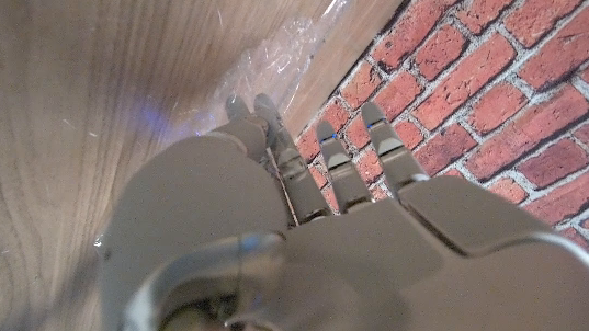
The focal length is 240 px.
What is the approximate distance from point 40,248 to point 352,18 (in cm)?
38.2

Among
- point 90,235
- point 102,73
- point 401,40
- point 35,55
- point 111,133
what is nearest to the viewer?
point 35,55

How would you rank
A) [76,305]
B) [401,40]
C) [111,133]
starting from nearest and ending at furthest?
[111,133]
[76,305]
[401,40]

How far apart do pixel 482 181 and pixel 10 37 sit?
64.4cm

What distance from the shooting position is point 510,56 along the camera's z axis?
44.0 cm

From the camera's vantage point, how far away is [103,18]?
0.10 meters

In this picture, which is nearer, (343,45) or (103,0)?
(103,0)

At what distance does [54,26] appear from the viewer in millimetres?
85

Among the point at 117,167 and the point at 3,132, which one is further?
the point at 117,167

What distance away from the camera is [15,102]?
0.303ft

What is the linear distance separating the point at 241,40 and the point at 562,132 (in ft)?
1.87

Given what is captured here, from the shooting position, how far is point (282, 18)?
197 millimetres

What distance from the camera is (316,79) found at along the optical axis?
0.40m

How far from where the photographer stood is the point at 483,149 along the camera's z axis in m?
0.49

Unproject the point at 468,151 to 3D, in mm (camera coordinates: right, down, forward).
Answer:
(347, -26, 504)

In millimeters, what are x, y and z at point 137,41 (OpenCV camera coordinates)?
(-76, -56, 114)

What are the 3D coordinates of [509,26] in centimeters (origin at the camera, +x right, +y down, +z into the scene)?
(36.6, -21.8, 43.0)

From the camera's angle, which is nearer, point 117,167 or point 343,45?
point 117,167

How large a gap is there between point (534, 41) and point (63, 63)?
614 mm

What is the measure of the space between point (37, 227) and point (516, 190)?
68.5 centimetres

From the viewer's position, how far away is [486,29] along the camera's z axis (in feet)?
1.45

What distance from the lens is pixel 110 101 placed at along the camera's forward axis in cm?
12.6

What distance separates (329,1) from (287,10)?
0.224 ft
